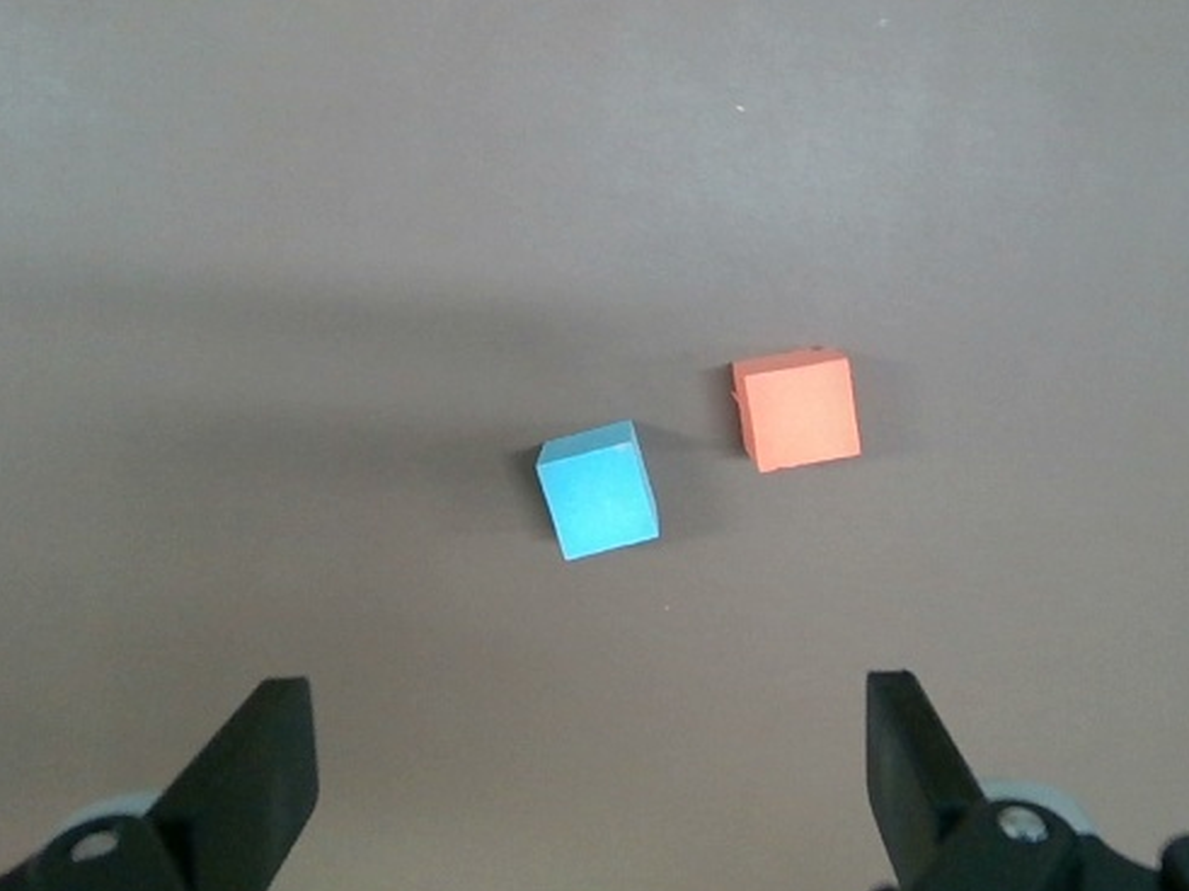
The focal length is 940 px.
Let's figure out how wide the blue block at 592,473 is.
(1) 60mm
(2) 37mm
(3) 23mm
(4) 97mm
1
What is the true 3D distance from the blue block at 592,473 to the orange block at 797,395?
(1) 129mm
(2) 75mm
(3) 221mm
1
